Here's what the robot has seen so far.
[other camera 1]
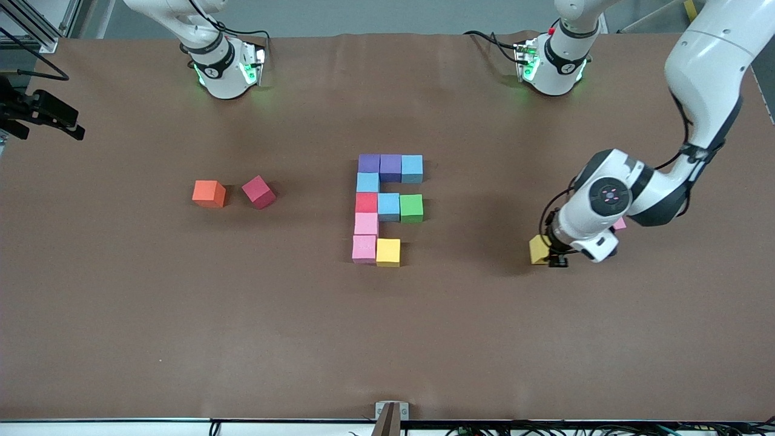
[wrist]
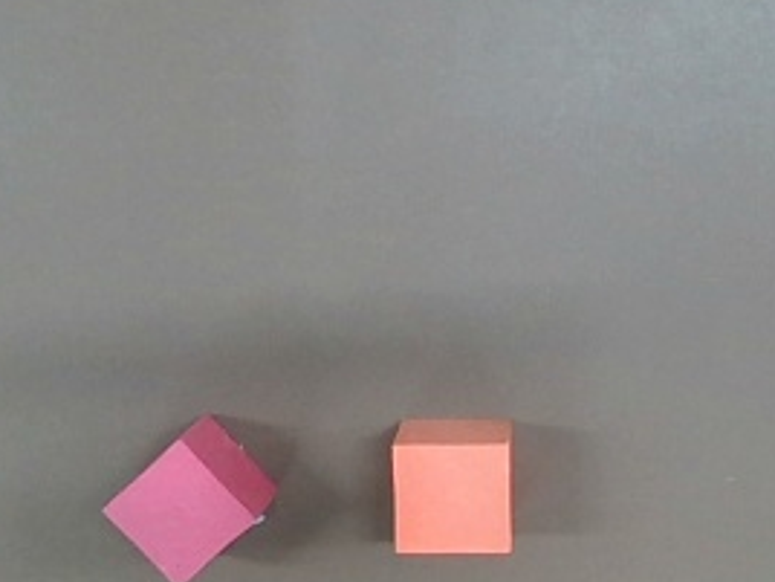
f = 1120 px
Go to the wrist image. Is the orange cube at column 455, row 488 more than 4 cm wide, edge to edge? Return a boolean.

true

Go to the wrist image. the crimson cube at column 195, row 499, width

about 7.6 cm

